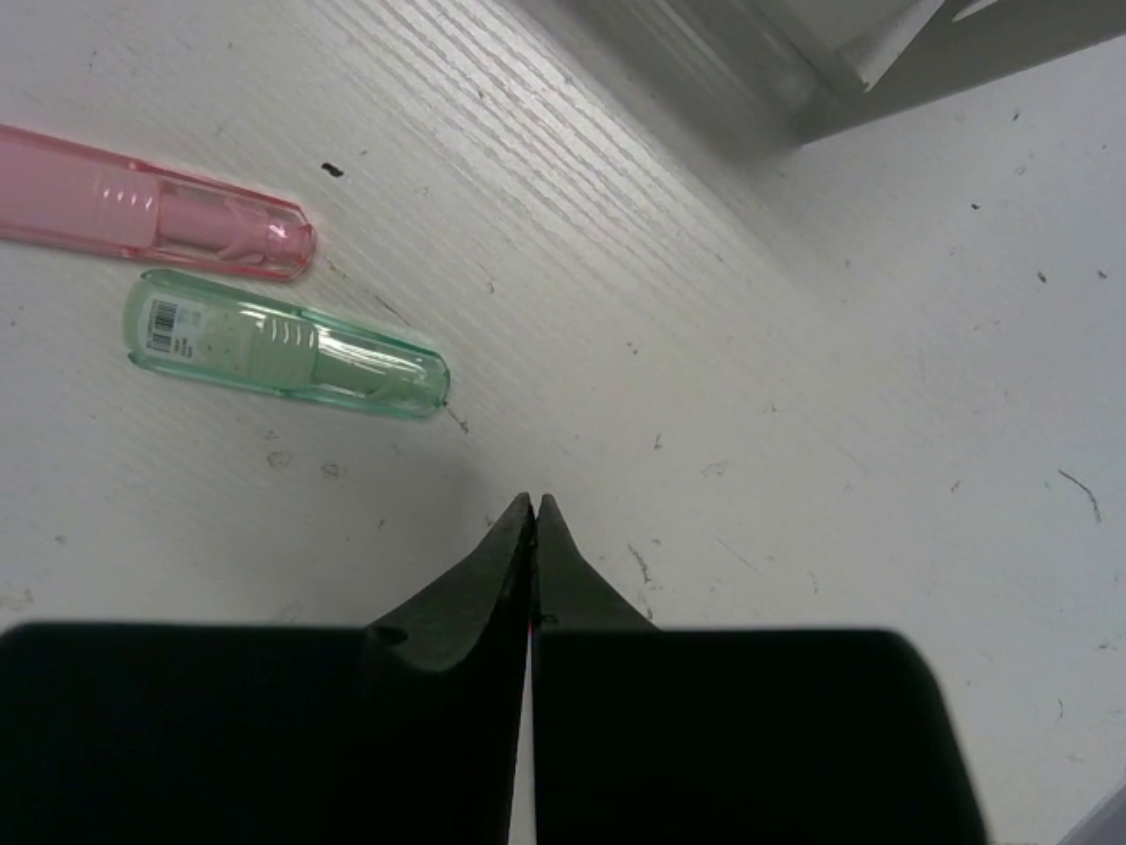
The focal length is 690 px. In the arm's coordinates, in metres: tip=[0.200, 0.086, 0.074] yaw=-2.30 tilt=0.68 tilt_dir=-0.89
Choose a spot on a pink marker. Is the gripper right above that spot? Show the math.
Pink marker: at (67, 194)
Where the gripper would land: (515, 441)
Offset right in the image ~ -0.114 m
Offset up in the image ~ 0.069 m
Image right, in the arm's axes = (cos(yaw), sin(yaw)) = (cos(-2.30), sin(-2.30)) = (-0.666, -0.746)
Image up, in the arm's axes = (-sin(yaw), cos(yaw)) = (0.746, -0.666)
Move = offset right * image right + offset up * image up = -0.114 * (-0.666, -0.746) + 0.069 * (0.746, -0.666) = (0.127, 0.039) m
Goal = tip + move = (0.200, 0.086) + (0.127, 0.039) = (0.327, 0.125) m
Length of the move = sqrt(0.127**2 + 0.039**2) = 0.133 m
Lined up (within 0.02 m)? 0.133 >= 0.02, so no
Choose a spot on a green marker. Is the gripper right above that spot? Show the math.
Green marker: at (194, 326)
Where the gripper would land: (515, 441)
Offset right in the image ~ -0.085 m
Offset up in the image ~ 0.037 m
Image right, in the arm's axes = (cos(yaw), sin(yaw)) = (cos(-2.30), sin(-2.30)) = (-0.666, -0.746)
Image up, in the arm's axes = (-sin(yaw), cos(yaw)) = (0.746, -0.666)
Move = offset right * image right + offset up * image up = -0.085 * (-0.666, -0.746) + 0.037 * (0.746, -0.666) = (0.084, 0.039) m
Goal = tip + move = (0.200, 0.086) + (0.084, 0.039) = (0.284, 0.125) m
Length of the move = sqrt(0.084**2 + 0.039**2) = 0.093 m
Lined up (within 0.02 m)? 0.093 >= 0.02, so no
